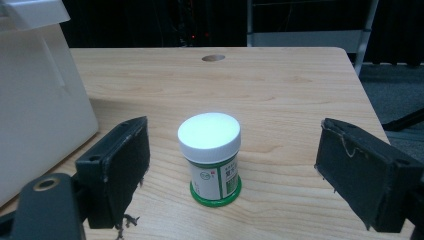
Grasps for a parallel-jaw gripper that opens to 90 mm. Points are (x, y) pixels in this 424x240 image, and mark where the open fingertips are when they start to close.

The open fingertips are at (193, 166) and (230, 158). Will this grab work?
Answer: No

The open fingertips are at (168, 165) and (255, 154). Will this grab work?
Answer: Yes

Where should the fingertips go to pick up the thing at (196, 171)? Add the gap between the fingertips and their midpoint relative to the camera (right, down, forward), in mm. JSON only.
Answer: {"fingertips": [[169, 167], [254, 157]], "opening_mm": 62, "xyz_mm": [1, 31, 158]}

